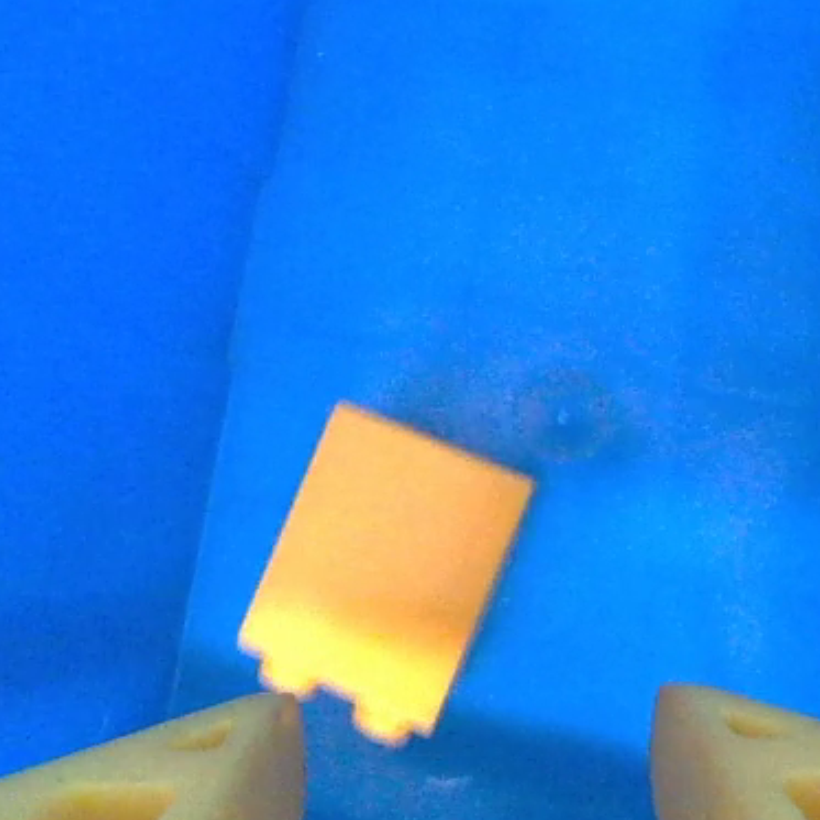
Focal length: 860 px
<question>Tell me how far it is between the blue bin at (x=737, y=201) and the orange-yellow lego at (x=394, y=541). [centimeters] Roughly is fine.</question>
<answer>Approximately 9 cm</answer>
<question>Determine whether the orange-yellow lego is wider than 5 cm.</question>
<answer>No</answer>
<question>Can you tell me which is farther away, the orange-yellow lego or the blue bin?</question>
<answer>The blue bin</answer>
